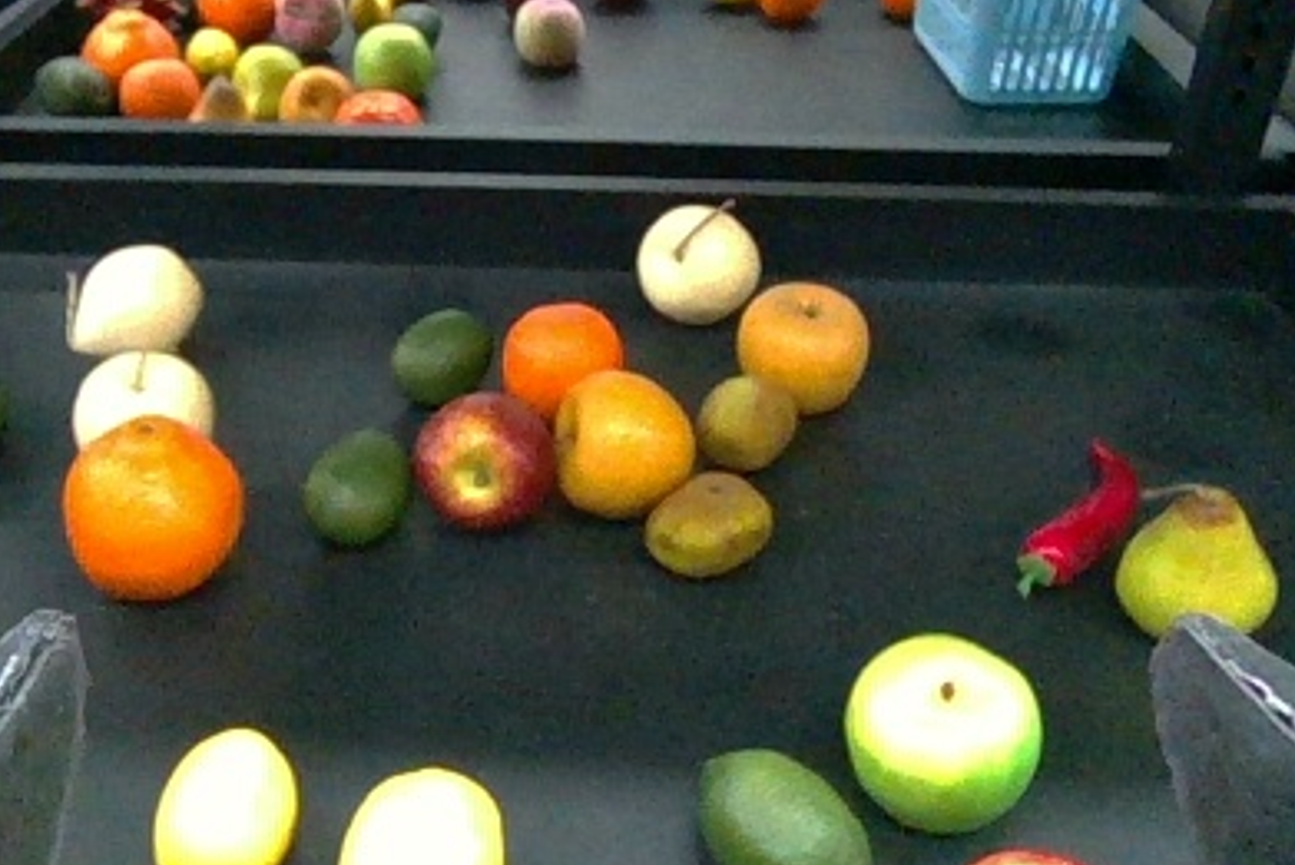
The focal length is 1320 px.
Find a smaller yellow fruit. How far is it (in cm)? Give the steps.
Pixel: (226, 816)
Edge pixels: (158, 807), (295, 827)
Apparent size = sqrt((295 - 158)^2 + (827 - 807)^2) = 138 px
Actual size ≈ 5.9 cm
Distance = focal length * actual size / apparent size = 1320 * 5.9 / 138 = 56.4 cm
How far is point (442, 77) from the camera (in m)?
1.354
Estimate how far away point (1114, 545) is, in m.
0.738
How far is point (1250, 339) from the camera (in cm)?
92.0
